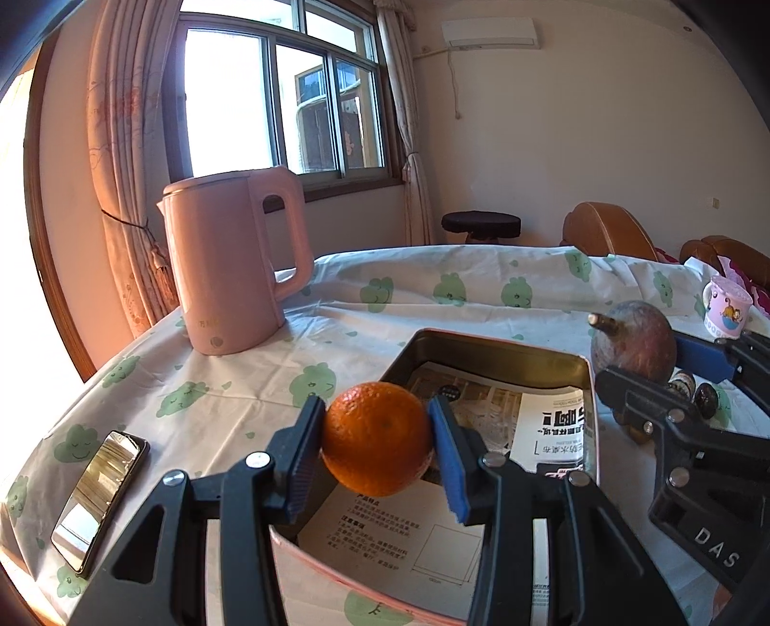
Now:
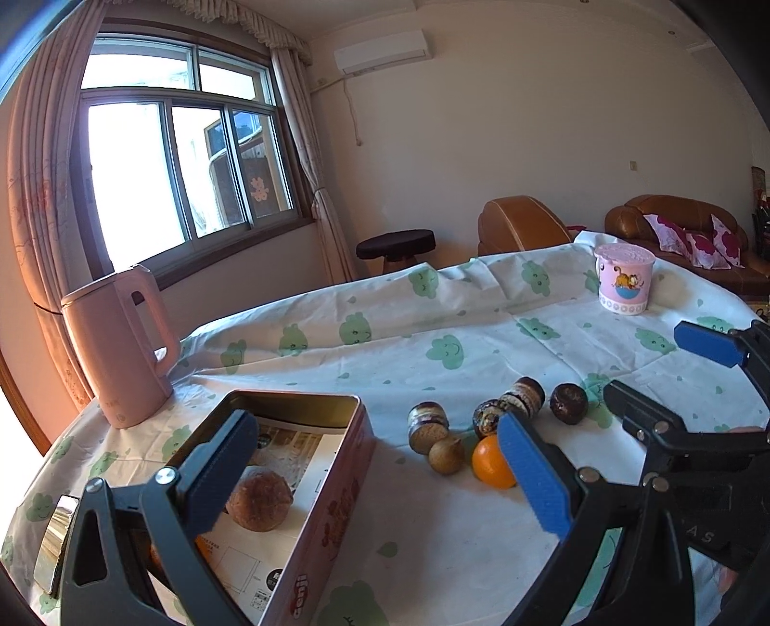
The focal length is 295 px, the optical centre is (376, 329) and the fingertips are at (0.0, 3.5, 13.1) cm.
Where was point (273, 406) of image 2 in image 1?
[468, 354]
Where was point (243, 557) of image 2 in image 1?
[461, 537]
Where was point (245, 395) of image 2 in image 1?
[437, 336]
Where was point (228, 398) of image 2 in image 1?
[416, 336]
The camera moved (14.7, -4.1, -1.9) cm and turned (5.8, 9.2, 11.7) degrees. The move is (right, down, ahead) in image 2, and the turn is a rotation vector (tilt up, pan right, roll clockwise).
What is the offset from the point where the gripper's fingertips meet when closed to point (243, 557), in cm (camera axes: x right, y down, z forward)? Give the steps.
Match in image 1: (461, 537)
Lens distortion: too large to triangulate
Depth by eye: about 14.6 cm
Right of the camera: about -9.5 cm
Down from the camera: about 16.2 cm
Offset = (right, down, depth) - fingertips = (-9.5, 16.2, 14.6) - (0.0, 3.5, 13.1) = (-9.5, 12.7, 1.5) cm
Between the fingers? no
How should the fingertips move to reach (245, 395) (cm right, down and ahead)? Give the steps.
Match in image 1: (437, 336)
Lens distortion: too large to triangulate
Depth by eye: about 27.2 cm
Right of the camera: about -13.3 cm
Down from the camera: about 6.6 cm
Offset = (right, down, depth) - fingertips = (-13.3, 6.6, 27.2) - (0.0, 3.5, 13.1) = (-13.3, 3.1, 14.1) cm
Between the fingers? no
